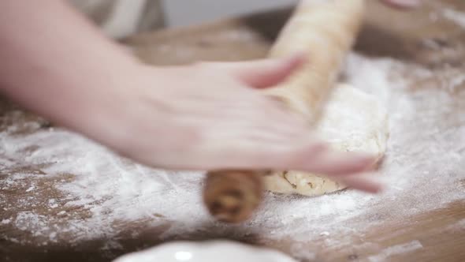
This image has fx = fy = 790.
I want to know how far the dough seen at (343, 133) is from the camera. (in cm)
Approx. 54.9 centimeters.
